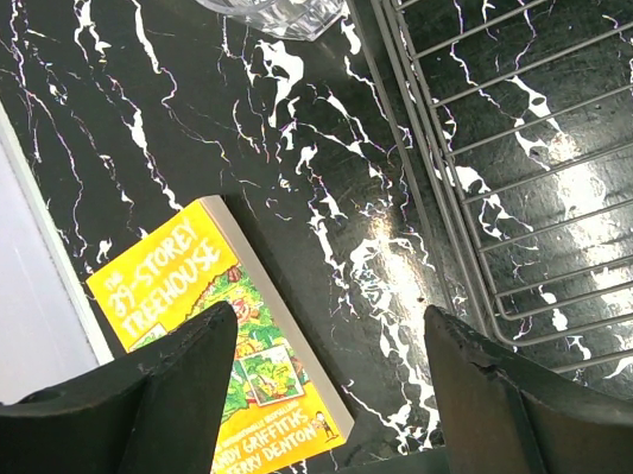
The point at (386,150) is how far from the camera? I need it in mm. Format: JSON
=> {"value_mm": 307}
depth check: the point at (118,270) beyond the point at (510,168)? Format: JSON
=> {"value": true}
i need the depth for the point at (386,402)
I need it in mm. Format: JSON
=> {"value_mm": 331}
